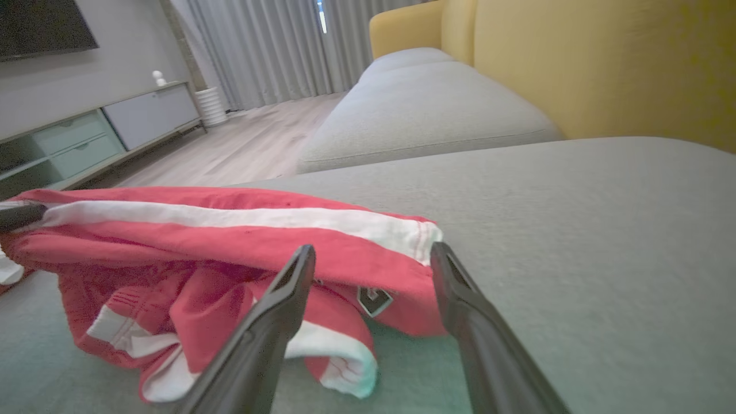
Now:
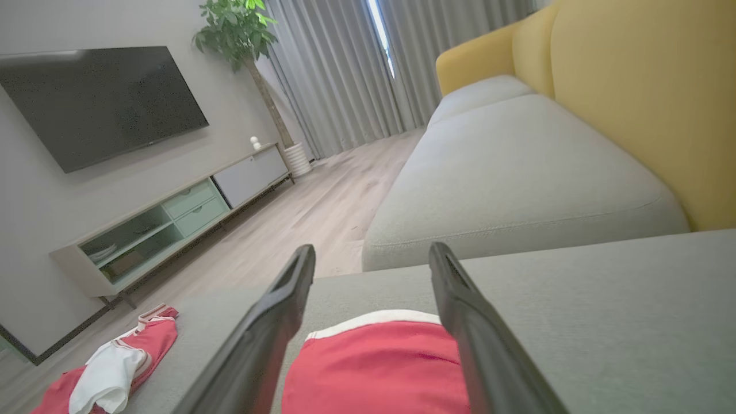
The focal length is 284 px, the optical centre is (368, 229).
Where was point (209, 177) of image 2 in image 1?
[98, 109]
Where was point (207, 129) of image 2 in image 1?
[96, 52]
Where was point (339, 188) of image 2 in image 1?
[261, 139]
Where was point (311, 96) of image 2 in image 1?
[230, 36]
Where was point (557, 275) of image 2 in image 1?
[473, 154]
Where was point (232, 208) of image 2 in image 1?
[128, 150]
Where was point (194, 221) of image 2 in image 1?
[77, 160]
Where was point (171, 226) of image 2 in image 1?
[46, 163]
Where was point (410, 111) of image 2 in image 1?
[340, 73]
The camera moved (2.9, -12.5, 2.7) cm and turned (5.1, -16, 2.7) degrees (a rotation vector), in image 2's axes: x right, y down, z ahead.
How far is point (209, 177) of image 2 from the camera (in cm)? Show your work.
Same point in image 1: (98, 109)
Lens distortion: too large to triangulate
Depth ≈ 227.2 cm
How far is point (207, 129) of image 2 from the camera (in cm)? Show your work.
Same point in image 1: (96, 52)
Lens distortion: too large to triangulate
Depth ≈ 270.3 cm
